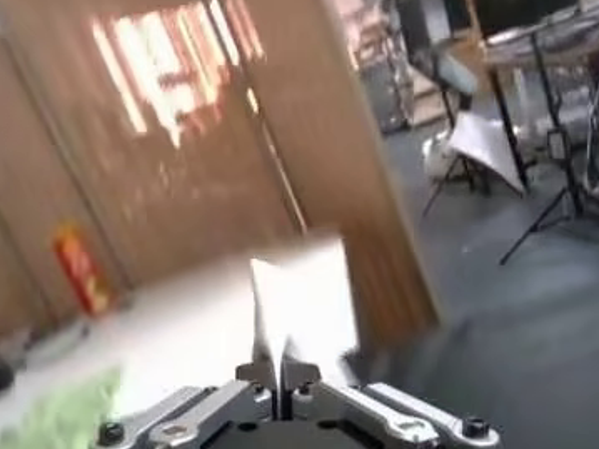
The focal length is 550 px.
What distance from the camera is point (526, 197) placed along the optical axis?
3041 millimetres

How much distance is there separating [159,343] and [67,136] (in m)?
0.653

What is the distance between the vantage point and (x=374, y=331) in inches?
48.32

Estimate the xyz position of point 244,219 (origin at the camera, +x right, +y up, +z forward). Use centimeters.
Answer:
(-14.2, 1.2, 138.5)

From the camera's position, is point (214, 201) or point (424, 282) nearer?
point (424, 282)

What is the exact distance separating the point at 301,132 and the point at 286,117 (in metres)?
0.056

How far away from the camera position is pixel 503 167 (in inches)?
124.32

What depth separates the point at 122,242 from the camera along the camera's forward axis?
4.503 feet

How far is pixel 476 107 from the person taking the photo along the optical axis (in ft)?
12.892

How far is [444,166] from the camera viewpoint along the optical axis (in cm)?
380.1

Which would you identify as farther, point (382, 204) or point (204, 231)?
point (204, 231)

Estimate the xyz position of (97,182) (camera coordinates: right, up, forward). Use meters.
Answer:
(-0.506, 0.104, 1.334)

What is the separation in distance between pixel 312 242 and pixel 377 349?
503 millimetres

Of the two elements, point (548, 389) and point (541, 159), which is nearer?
point (548, 389)

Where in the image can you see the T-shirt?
[299,302]

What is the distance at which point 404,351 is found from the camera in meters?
0.605

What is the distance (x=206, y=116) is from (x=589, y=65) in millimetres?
1515

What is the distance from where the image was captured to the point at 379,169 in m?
1.033
